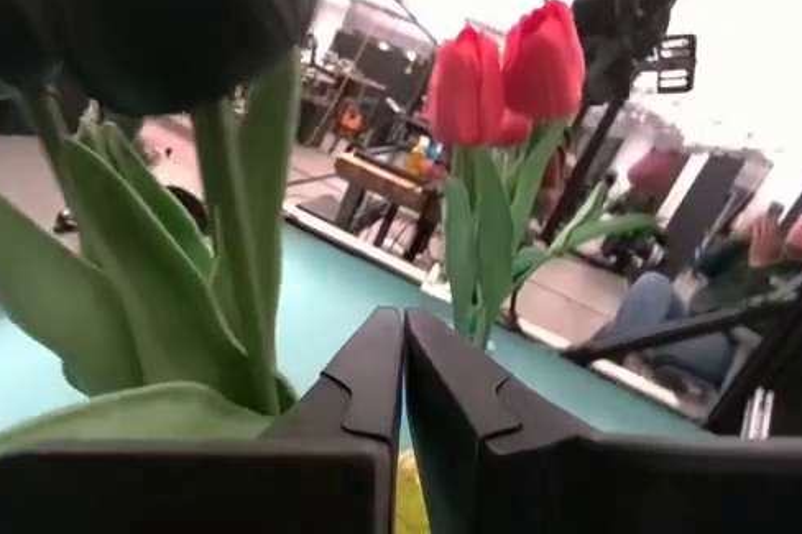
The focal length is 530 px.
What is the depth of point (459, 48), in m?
0.207
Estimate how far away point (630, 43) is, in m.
0.534
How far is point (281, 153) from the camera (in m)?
0.106
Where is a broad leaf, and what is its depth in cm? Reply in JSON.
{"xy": [69, 313], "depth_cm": 10.1}
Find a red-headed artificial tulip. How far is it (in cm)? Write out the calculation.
Position in the image: (544, 71)
Edges: (543, 5), (543, 120)
Span in pixels = 120 - 5 = 115 px
Physical span ~ 4.5 cm
Depth = focal length * physical span / span in pixels = 530 * 4.5 / 115 = 20.7 cm
